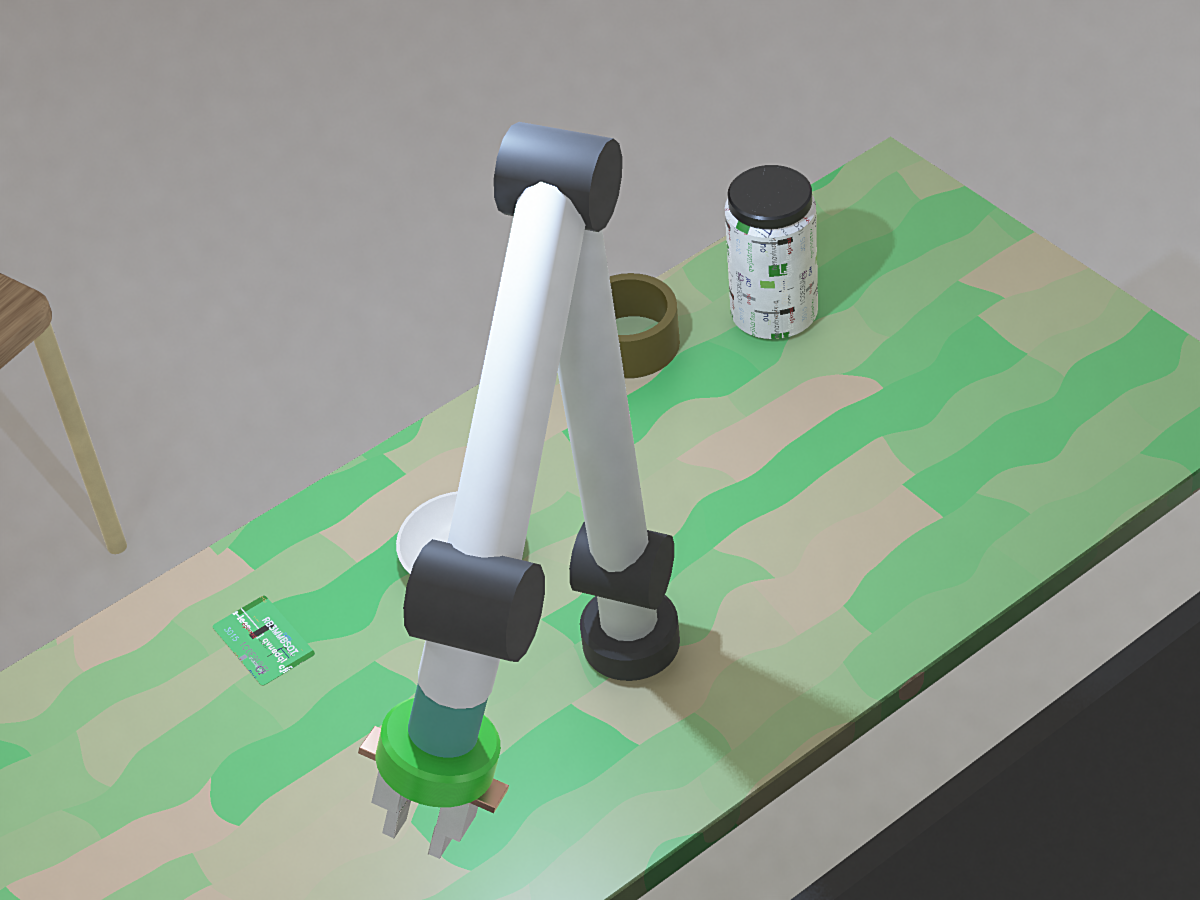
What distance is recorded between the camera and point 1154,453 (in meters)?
2.069

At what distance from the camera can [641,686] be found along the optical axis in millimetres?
1937

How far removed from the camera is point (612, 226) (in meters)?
3.674

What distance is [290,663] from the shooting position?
6.506 ft

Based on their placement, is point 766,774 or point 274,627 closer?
point 766,774

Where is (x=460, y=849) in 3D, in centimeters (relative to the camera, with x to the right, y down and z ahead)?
(-11.0, 31.4, 184.0)

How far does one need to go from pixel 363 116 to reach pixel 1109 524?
2.168 m

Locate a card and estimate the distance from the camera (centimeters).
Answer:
[263, 640], 200.3 centimeters

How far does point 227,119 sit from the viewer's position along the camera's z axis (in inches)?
155.22

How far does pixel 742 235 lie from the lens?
83.45 inches

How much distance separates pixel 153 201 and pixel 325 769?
6.821ft

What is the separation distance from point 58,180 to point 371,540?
199.3 centimetres

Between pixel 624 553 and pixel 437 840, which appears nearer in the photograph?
pixel 437 840

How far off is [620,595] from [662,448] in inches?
11.04

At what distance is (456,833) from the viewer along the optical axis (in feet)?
5.022

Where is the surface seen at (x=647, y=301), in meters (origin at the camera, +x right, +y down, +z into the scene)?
(0.045, -0.141, 2.225)

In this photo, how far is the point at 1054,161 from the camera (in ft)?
12.125

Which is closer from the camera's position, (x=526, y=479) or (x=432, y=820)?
(x=526, y=479)
